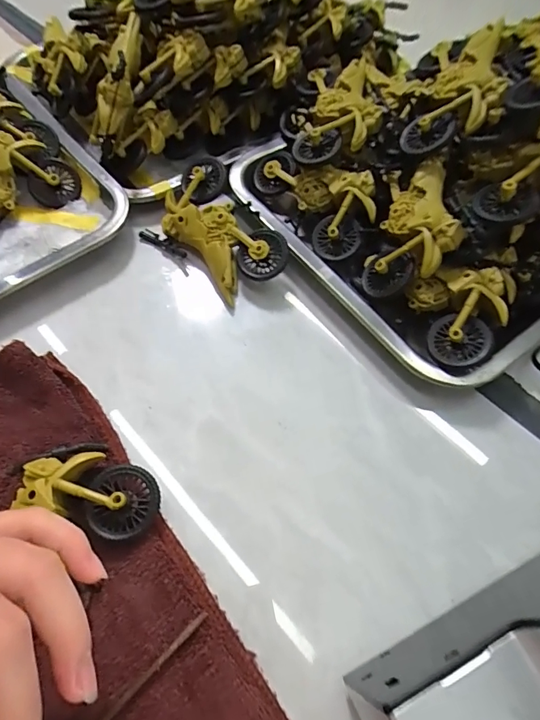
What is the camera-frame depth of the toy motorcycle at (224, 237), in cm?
33.0
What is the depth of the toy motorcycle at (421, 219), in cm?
30.2
